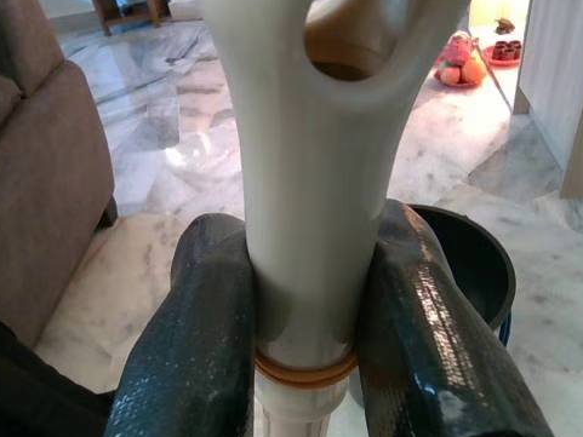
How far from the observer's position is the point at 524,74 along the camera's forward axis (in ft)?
4.373

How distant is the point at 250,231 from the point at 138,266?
1.179m

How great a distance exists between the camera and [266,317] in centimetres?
8.3

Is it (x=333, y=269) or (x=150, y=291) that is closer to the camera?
(x=333, y=269)

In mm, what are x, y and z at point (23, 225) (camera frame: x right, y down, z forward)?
(-494, 13, 892)

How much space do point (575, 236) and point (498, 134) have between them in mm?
405

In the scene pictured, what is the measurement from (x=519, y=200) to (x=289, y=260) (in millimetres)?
1210

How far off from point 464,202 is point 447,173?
4.71 inches

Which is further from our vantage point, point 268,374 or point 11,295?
point 11,295

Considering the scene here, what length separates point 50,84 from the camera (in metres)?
1.000

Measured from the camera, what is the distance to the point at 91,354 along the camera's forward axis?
1012 mm

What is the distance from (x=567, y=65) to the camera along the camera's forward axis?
1.067 metres

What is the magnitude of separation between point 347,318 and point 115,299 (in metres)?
1.130

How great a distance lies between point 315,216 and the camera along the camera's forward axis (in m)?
0.069

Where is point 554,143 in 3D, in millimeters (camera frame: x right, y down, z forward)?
(603, -173, 1163)

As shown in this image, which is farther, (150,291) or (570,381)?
(150,291)

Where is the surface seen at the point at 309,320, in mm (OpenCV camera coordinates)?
(3, 17, 83)

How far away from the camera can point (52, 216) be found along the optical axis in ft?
3.205

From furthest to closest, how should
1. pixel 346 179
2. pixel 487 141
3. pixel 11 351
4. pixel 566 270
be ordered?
pixel 487 141 → pixel 566 270 → pixel 11 351 → pixel 346 179

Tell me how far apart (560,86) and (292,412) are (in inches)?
47.68

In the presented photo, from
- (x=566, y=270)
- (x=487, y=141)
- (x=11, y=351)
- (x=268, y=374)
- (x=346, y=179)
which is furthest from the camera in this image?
(x=487, y=141)

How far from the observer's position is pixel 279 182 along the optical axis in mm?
68

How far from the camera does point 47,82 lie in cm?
99.6
